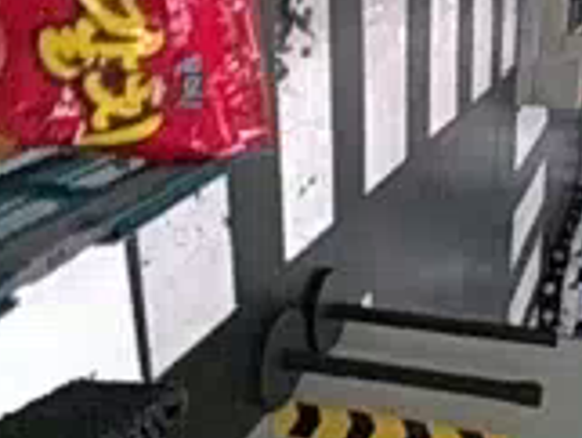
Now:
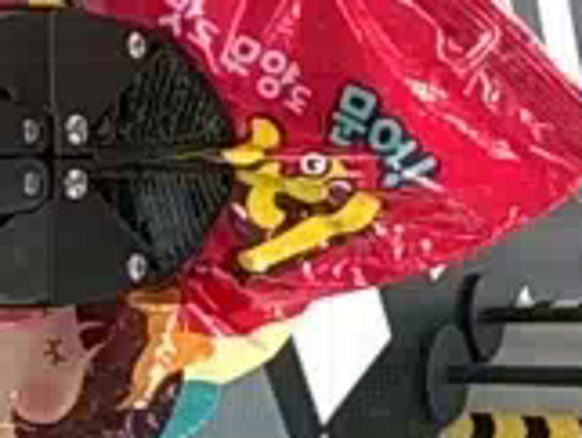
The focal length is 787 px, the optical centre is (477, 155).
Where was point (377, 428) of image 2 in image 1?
[203, 400]
